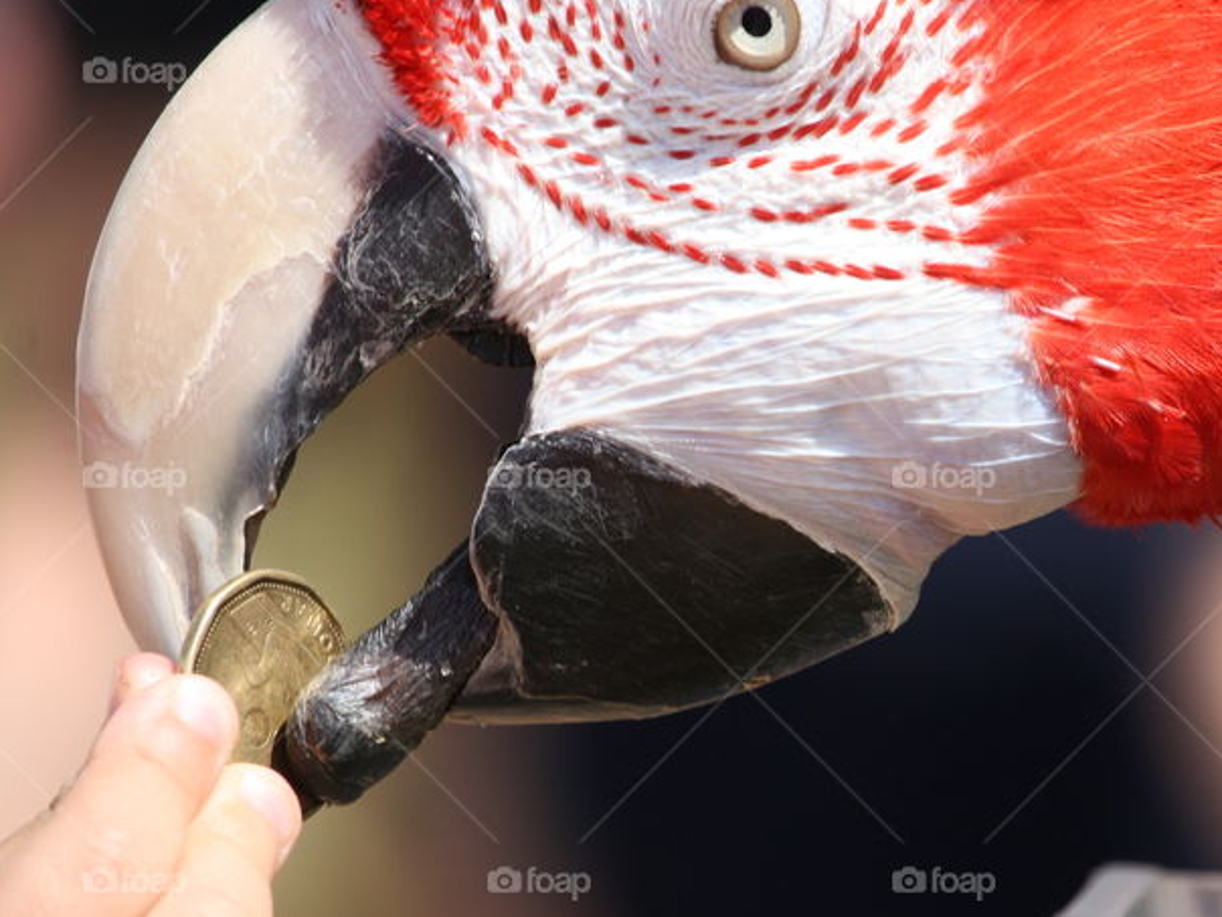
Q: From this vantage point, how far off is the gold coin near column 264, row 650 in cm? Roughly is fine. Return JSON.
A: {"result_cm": 26}
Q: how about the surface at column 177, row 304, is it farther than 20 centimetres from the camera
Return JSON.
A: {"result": true}
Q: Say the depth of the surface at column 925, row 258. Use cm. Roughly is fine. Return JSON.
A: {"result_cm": 25}
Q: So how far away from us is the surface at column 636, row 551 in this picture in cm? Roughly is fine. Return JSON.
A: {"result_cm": 26}
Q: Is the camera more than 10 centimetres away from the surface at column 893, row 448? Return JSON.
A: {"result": true}
